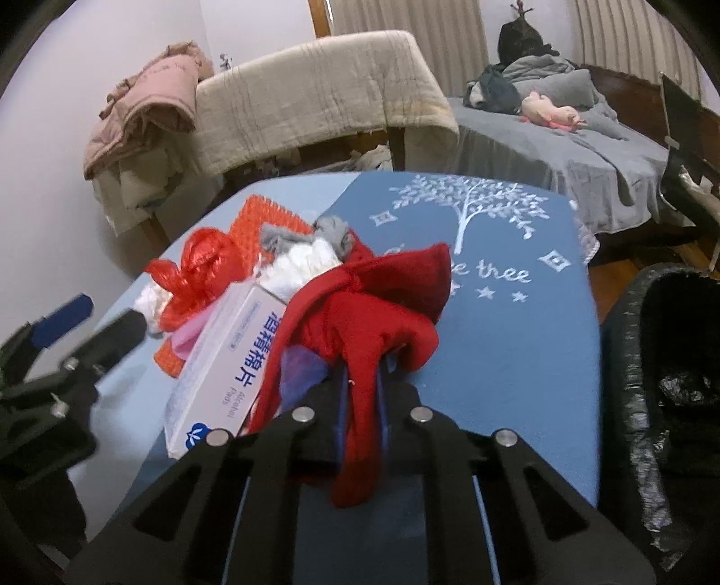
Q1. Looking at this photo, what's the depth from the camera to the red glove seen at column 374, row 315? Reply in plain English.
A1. Relative to the camera, the red glove seen at column 374, row 315 sits at a depth of 12.7 centimeters.

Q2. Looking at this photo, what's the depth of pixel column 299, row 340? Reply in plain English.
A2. Relative to the camera, pixel column 299, row 340 sits at a depth of 12.6 centimeters.

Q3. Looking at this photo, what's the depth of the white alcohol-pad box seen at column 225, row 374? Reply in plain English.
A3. Relative to the camera, the white alcohol-pad box seen at column 225, row 374 sits at a depth of 11.7 centimeters.

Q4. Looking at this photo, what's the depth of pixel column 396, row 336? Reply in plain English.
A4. Relative to the camera, pixel column 396, row 336 sits at a depth of 12.5 centimeters.

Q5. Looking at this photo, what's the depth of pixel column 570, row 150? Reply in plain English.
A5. Relative to the camera, pixel column 570, row 150 sits at a depth of 57.5 centimeters.

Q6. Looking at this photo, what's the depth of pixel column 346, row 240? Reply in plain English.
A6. Relative to the camera, pixel column 346, row 240 sits at a depth of 20.6 centimeters.

